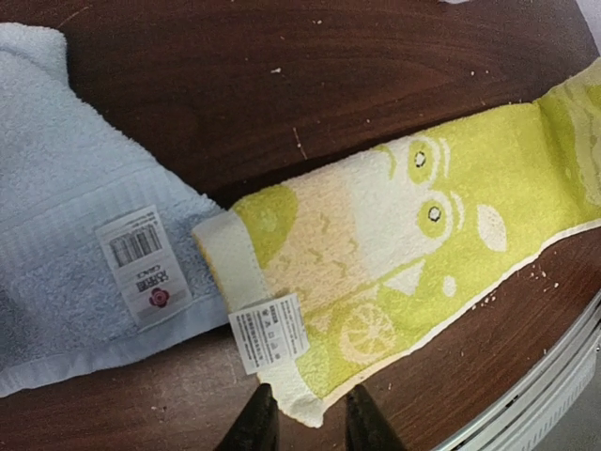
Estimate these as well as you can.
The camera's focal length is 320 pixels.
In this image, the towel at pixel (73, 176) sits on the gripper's left.
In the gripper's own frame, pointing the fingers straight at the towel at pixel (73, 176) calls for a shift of 101 mm left and 65 mm up.
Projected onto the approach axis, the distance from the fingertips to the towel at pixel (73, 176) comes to 44 mm.
